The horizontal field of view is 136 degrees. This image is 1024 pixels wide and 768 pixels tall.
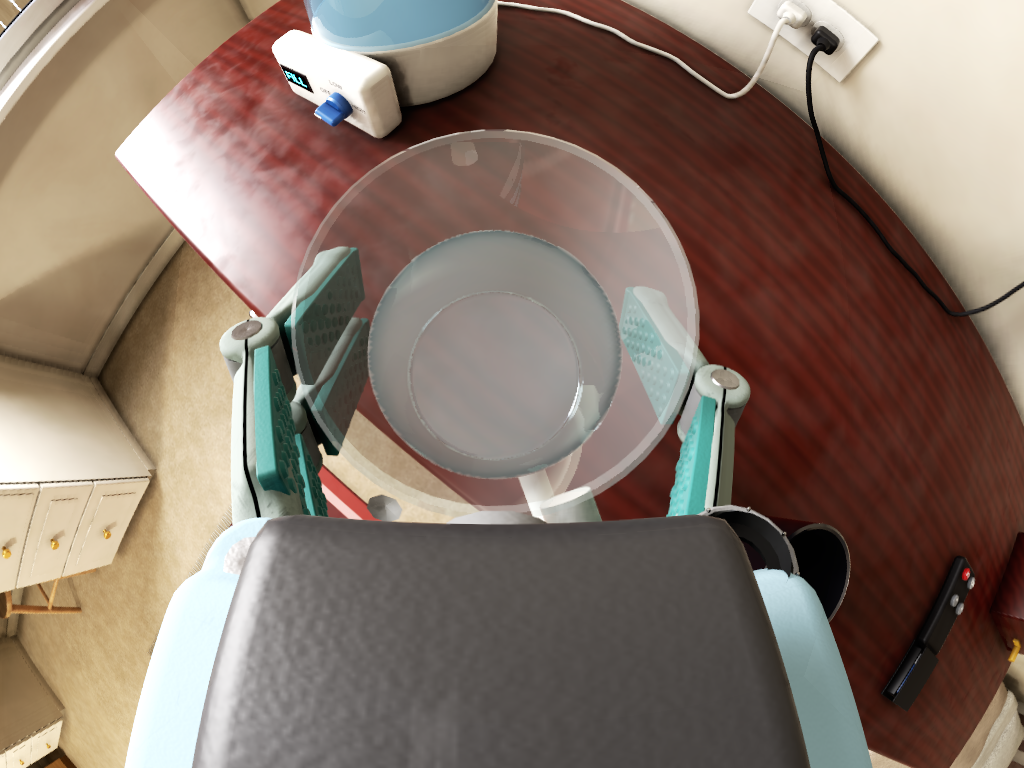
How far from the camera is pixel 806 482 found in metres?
0.28

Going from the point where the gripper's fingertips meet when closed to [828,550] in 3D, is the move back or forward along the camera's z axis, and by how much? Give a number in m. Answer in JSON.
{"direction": "forward", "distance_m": 0.056}

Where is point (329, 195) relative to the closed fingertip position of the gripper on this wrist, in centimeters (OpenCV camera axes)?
(-13.6, -12.8, 16.0)

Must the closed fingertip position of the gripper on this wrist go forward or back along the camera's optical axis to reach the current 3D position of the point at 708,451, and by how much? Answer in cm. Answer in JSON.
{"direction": "back", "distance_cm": 5.2}

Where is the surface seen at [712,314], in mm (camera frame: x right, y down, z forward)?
(148, -51, 292)

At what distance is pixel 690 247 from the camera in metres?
0.30

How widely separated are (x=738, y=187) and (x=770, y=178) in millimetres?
45

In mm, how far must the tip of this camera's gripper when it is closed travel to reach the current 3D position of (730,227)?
273

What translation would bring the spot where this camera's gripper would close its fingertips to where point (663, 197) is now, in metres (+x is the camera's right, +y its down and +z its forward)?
(0.124, -0.128, 0.172)

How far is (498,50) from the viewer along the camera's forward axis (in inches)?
12.57

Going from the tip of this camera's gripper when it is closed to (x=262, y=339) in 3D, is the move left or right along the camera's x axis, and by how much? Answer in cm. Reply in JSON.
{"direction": "left", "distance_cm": 4.8}

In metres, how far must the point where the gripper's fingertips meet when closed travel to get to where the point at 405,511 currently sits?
1.14

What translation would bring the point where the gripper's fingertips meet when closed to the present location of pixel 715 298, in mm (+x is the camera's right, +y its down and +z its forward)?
(157, -46, 163)

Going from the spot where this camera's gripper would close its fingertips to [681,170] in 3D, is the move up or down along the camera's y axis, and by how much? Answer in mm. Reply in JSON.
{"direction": "up", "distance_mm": 158}

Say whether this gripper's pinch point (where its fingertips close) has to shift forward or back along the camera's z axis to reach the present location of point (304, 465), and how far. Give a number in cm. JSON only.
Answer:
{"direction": "back", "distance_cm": 4.2}

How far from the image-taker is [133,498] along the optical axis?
1007 millimetres

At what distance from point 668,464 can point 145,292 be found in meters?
1.80

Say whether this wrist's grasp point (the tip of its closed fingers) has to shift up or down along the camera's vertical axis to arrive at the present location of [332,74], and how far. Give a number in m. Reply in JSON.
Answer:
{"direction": "up", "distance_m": 0.206}

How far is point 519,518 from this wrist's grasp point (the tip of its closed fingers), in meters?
0.11

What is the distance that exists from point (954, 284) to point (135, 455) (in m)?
2.03
